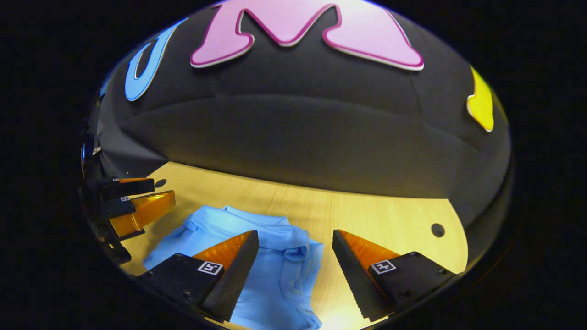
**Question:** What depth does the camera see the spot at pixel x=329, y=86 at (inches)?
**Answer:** 6.8 inches

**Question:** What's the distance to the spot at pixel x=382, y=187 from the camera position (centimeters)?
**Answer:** 29.6 centimeters

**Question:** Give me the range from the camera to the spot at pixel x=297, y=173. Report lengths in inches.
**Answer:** 13.0 inches

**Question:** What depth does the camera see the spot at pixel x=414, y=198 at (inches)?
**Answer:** 12.1 inches

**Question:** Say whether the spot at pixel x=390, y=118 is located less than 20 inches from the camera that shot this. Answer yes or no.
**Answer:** yes

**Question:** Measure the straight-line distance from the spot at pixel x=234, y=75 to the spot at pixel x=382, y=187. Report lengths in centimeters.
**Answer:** 39.2 centimeters

